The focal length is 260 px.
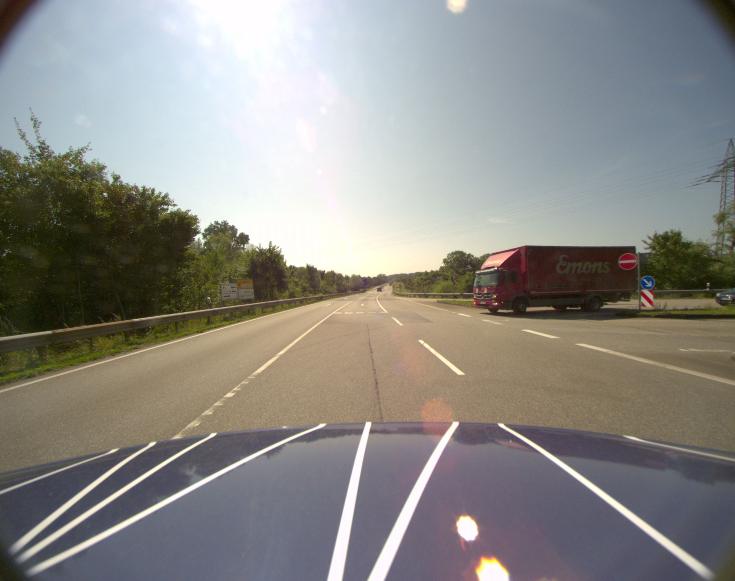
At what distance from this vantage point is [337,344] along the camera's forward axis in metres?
7.86

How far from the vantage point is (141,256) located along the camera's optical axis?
1392 cm

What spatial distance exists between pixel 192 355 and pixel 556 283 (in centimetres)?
1625

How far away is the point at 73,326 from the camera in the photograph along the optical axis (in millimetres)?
12044

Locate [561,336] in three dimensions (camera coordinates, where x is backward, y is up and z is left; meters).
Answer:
(-8.20, -1.35, -6.10)

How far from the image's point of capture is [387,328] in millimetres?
10386

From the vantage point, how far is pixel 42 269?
9.59 m

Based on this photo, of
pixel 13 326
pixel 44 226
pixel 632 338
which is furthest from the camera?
pixel 44 226

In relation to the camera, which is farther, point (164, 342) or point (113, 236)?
point (113, 236)

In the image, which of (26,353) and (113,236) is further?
(113,236)

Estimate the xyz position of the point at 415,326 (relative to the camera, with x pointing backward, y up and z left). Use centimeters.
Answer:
(-1109, -140, -199)

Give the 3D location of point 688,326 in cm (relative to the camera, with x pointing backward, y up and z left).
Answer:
(-901, -116, -1115)

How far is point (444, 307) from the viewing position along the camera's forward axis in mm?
20039

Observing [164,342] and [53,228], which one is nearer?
[164,342]

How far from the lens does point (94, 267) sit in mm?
13612

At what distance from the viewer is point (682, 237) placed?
34.2 metres

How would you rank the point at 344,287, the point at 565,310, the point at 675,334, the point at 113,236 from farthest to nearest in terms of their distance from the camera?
1. the point at 344,287
2. the point at 565,310
3. the point at 113,236
4. the point at 675,334

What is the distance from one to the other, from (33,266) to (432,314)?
683 inches

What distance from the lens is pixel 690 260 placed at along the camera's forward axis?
97.6 feet

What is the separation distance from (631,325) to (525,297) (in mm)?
4243

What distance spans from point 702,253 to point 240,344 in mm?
50905

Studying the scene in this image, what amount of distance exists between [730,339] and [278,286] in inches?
1229

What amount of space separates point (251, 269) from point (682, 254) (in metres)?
47.9
